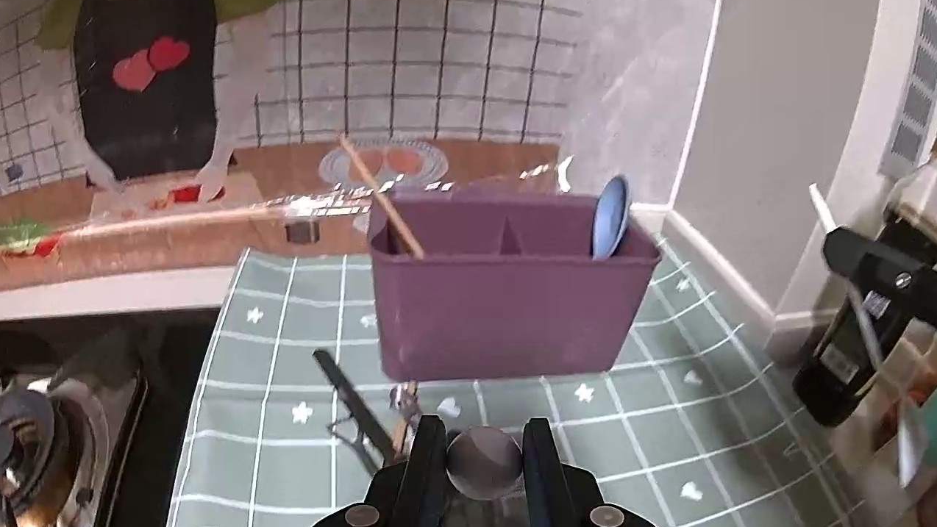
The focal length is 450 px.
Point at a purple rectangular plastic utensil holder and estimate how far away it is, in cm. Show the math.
Pixel: (504, 305)
Edge pixels: (374, 285), (653, 272)
Size in pixels = √((653 - 374)² + (285 - 272)²) = 279 px
Physical size ≈ 17.6 cm
Distance = focal length · physical size / size in pixels = 450 · 17.6 / 279 = 28.4 cm
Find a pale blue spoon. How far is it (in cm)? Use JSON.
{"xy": [610, 216], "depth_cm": 31.7}
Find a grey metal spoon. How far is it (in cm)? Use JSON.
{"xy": [484, 462], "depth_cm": 11.2}
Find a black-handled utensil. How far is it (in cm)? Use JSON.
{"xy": [351, 401], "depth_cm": 29.1}
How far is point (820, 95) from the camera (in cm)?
24.6
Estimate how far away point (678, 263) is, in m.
0.429
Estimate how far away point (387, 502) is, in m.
0.085
